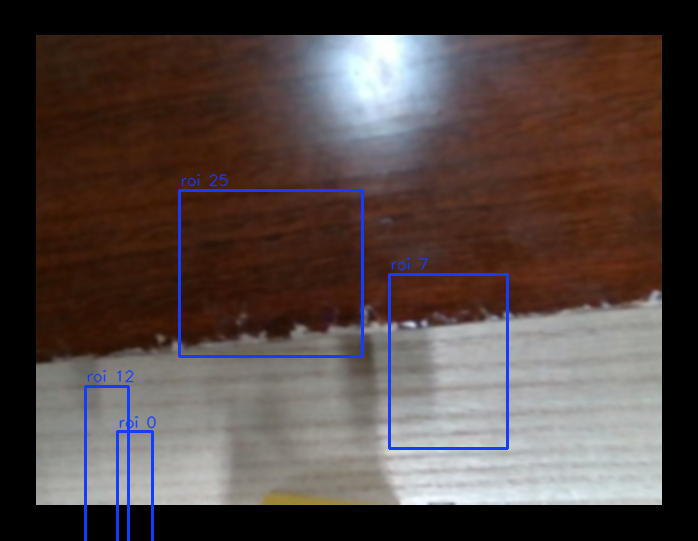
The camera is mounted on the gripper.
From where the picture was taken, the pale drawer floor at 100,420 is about 198 millimetres away.
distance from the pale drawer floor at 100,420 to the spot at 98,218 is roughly 108 millimetres
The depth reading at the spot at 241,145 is 120 millimetres.
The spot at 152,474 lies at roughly 198 millimetres from the camera.
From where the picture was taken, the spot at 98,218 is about 117 millimetres away.
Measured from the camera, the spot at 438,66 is 123 millimetres away.
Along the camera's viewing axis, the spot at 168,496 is 198 millimetres out.
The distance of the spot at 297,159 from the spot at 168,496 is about 137 millimetres.
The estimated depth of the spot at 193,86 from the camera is 120 millimetres.
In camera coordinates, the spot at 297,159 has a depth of 120 millimetres.
